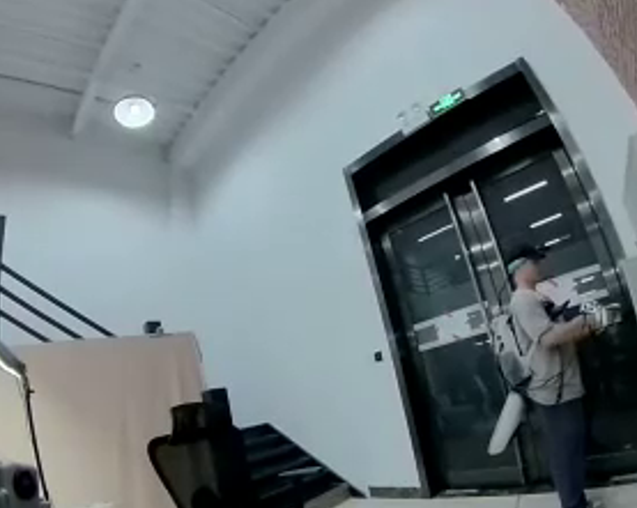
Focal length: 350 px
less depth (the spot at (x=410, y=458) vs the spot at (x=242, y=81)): The spot at (x=410, y=458)
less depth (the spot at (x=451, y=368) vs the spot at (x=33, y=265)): The spot at (x=451, y=368)
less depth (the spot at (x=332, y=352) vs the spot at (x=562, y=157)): The spot at (x=562, y=157)
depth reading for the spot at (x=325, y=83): 396 cm
